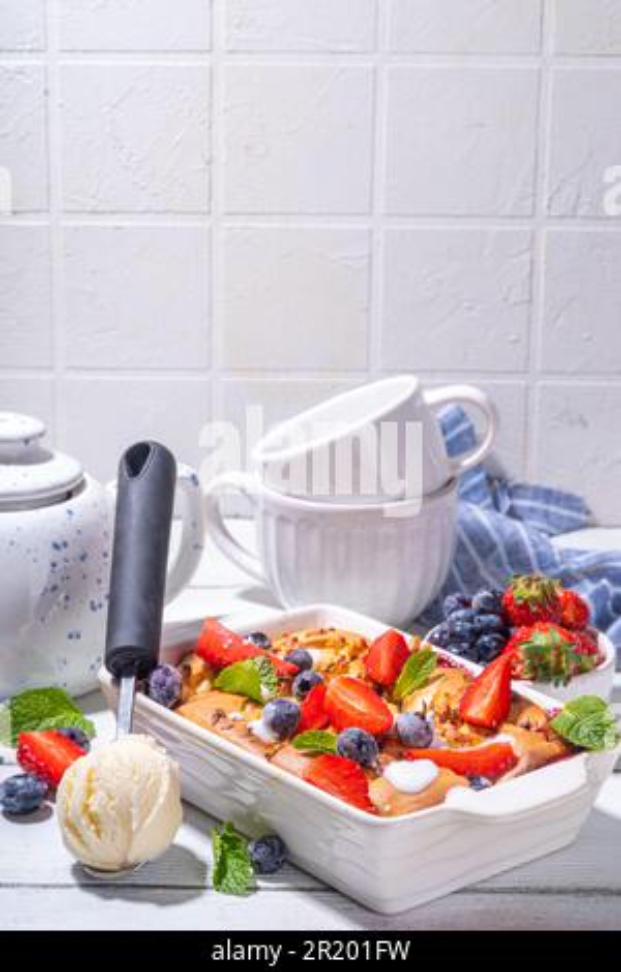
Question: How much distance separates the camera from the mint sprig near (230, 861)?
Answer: 40.1 in

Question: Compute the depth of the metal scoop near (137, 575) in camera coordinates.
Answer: 43.8 in

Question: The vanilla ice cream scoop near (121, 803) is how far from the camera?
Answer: 39.7 in

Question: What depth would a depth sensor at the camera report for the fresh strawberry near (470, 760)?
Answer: 40.4 in

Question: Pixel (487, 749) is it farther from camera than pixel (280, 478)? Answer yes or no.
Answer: No

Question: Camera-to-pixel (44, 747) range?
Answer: 42.9 in

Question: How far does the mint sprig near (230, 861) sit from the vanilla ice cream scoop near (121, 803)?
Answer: 2.0 in

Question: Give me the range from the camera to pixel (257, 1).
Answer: 55.5 in

